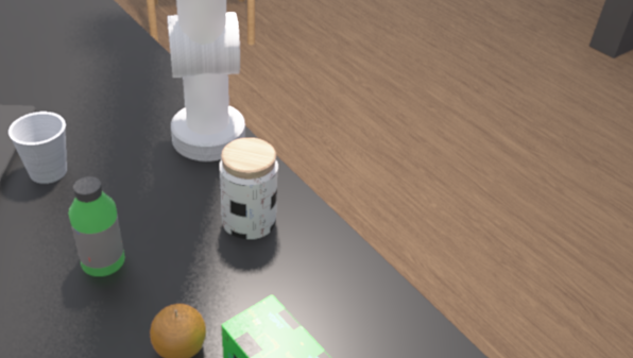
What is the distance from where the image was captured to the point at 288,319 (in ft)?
2.280

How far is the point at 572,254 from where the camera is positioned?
1.895 metres

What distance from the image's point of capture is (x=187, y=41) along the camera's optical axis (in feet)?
2.871

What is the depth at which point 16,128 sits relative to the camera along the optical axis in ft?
2.982

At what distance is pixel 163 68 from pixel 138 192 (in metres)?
0.327

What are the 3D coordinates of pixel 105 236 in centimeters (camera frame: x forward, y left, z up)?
(77.9, 24.8, -6.7)

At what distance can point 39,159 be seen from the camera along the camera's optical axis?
0.898m

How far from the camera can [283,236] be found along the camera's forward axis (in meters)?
0.887

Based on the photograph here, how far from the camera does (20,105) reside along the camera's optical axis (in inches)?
41.29

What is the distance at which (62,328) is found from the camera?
0.757 meters

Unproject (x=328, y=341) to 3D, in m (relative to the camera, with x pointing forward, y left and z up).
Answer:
(0.768, -0.014, -0.185)

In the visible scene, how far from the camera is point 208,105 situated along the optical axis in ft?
3.116

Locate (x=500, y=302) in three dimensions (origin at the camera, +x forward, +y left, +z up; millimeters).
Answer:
(1751, -474, -317)
